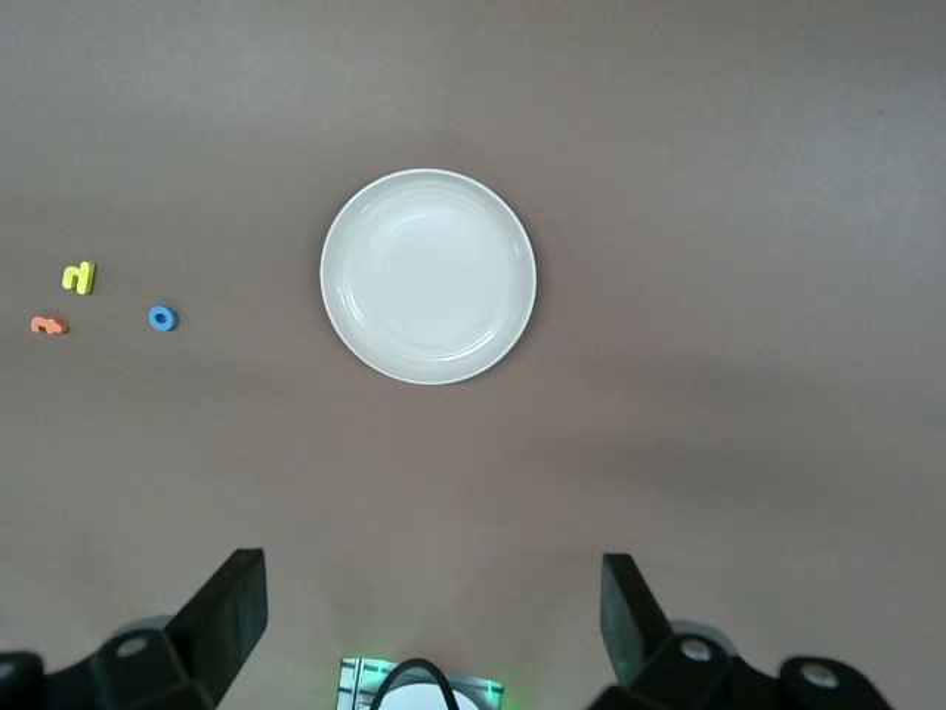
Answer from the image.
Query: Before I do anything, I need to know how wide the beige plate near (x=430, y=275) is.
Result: about 201 mm
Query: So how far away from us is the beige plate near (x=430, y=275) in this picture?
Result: about 546 mm
